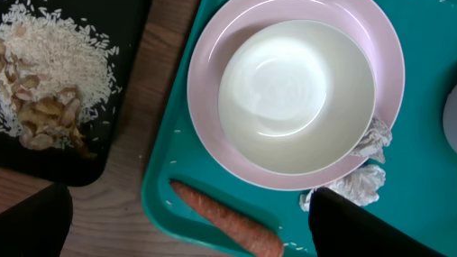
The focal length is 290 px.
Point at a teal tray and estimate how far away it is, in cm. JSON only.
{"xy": [428, 204], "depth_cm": 29.2}
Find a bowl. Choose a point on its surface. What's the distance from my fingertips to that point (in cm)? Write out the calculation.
Where the fingertips would meet: at (189, 198), depth ≈ 9.5 cm
Bowl: at (297, 86), depth ≈ 26.3 cm
Ahead = object depth - fingertip depth = 26.3 - 9.5 = 16.8 cm
Right of the fingertips ≈ 9.6 cm
Down from the fingertips ≈ -4.2 cm
Distance = √(ahead² + right² + down²) = √(16.8² + 9.6² + (-4.2)²) = 19.8 cm
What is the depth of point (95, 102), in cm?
26.6
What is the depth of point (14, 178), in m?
0.28
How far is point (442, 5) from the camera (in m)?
0.26
